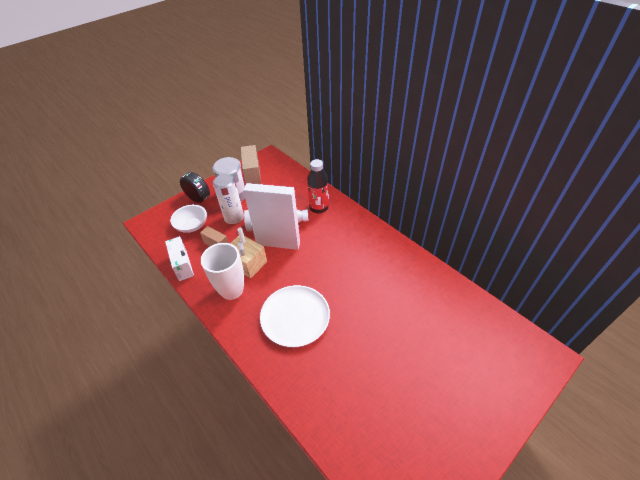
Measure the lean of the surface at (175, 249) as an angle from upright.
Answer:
approx. 90°
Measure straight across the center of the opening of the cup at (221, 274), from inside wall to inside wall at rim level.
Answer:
approx. 7.1 centimetres
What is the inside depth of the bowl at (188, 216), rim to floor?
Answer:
approx. 2.8 centimetres
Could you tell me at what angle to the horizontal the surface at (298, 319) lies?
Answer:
approx. 0°
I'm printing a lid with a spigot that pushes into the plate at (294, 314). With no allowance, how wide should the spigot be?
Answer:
approx. 14.5 centimetres
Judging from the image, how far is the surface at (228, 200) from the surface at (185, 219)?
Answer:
approx. 16.3 centimetres
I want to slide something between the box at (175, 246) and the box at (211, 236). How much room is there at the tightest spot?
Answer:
approx. 4.7 centimetres
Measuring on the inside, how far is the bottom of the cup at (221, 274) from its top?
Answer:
approx. 11.3 centimetres
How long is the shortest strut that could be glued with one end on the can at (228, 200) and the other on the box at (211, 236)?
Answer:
approx. 5.5 centimetres
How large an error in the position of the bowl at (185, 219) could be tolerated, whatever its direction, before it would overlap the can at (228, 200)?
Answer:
approx. 4.0 centimetres
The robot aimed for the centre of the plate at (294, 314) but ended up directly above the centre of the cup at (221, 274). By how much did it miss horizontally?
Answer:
approx. 16.8 centimetres
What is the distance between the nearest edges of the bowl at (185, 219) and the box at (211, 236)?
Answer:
approx. 2.9 centimetres
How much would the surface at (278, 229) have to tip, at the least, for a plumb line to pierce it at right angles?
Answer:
approx. 90°
